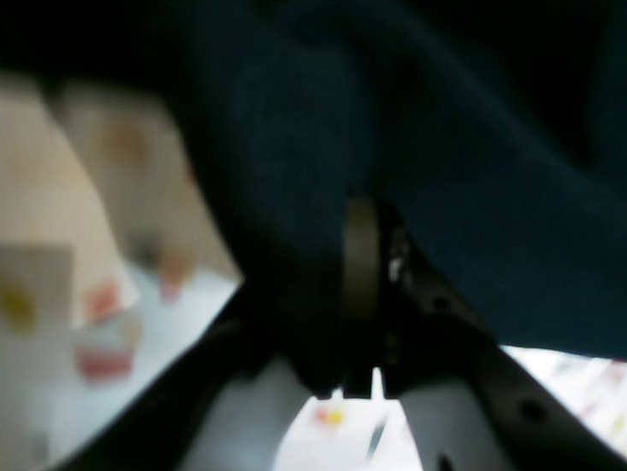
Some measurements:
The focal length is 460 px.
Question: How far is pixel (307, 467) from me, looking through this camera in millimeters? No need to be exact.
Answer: ~144 mm

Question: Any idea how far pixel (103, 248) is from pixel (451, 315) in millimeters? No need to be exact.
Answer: ~87 mm

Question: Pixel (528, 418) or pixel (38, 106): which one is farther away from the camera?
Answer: pixel (38, 106)

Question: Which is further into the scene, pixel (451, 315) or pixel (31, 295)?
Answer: pixel (31, 295)

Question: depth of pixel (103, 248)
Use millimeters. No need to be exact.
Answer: ~120 mm

